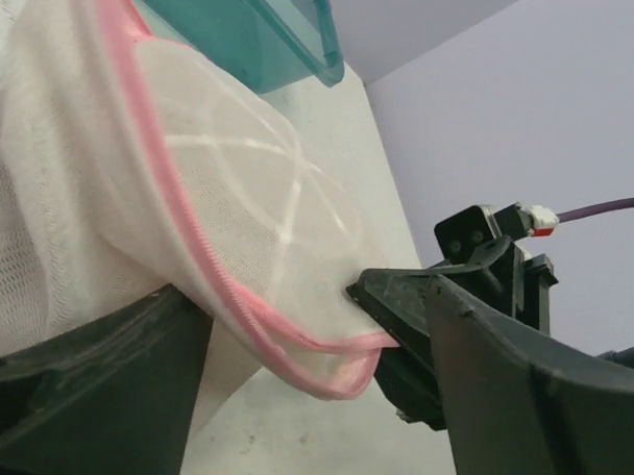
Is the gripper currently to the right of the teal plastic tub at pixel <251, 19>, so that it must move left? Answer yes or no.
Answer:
Yes.
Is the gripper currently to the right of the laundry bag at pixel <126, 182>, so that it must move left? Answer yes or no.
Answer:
Yes.
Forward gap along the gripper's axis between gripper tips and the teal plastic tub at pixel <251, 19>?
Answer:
Around 0.271 meters.
